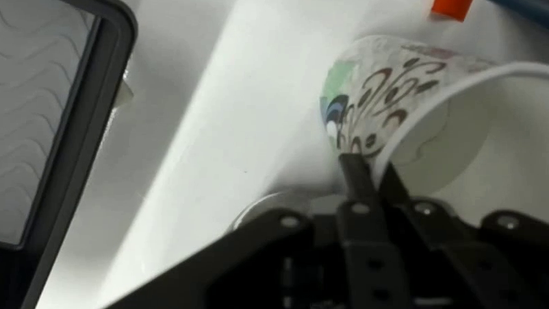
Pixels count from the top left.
range to the surface at (437, 60) (centimetres) ... 17.6
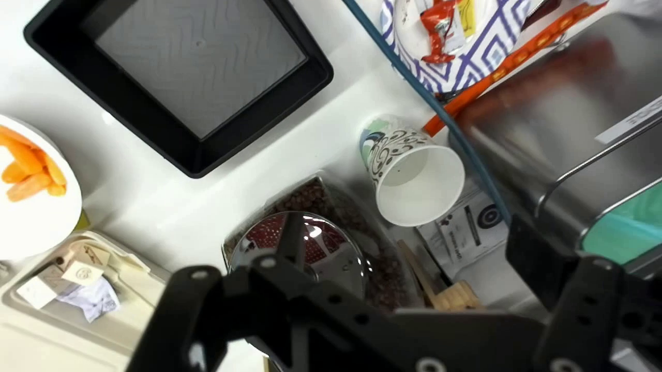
range to the squarish black bowl @ (259, 114) (centimetres) ... 36.5
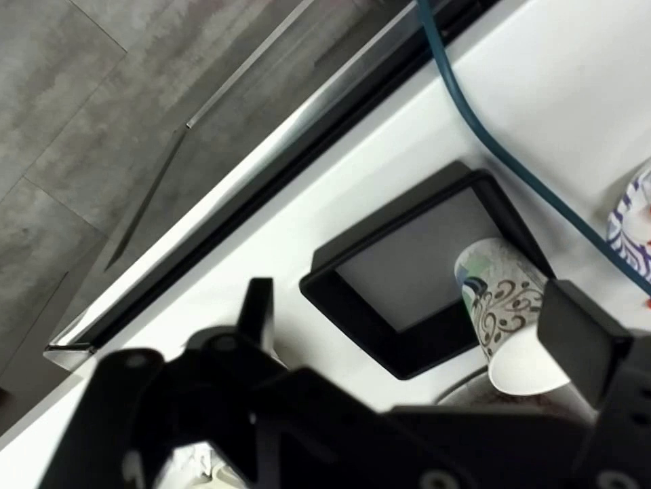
range to the cup @ (502, 299) (centimetres) ... 38.5
